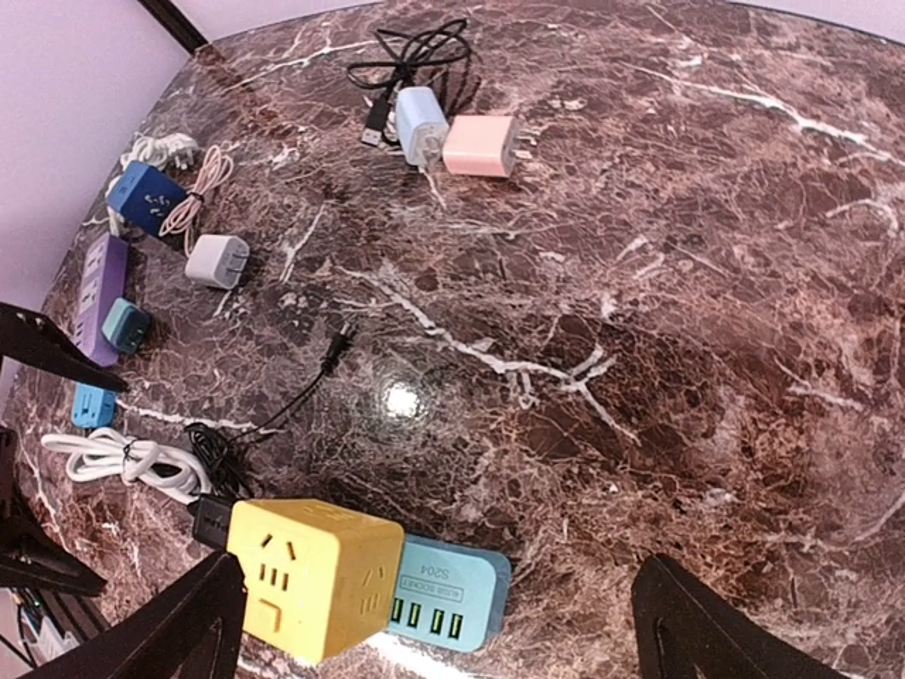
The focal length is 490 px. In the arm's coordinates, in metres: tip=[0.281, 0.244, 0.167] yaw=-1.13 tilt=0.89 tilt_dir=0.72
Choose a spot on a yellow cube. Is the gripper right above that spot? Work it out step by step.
Yellow cube: pixel (318, 573)
Going straight down, the gripper lands at: (542, 551)
Error right in the image ≈ -0.074 m
Error up in the image ≈ -0.006 m
Image right, in the arm's axes = (cos(yaw), sin(yaw)) = (cos(-1.13), sin(-1.13)) = (0.427, -0.904)
Image up, in the arm's axes = (-sin(yaw), cos(yaw)) = (0.904, 0.427)
Move = error right × image right + error up × image up = -0.074 × (0.427, -0.904) + (-0.006) × (0.904, 0.427) = (-0.037, 0.064) m
New position = tip + move = (0.281, 0.244) + (-0.037, 0.064) = (0.244, 0.308) m
Length of the move = √((-0.037)² + 0.064²) = 0.074 m
Lined up (within 0.02 m)? 0.074 ≥ 0.02, so no
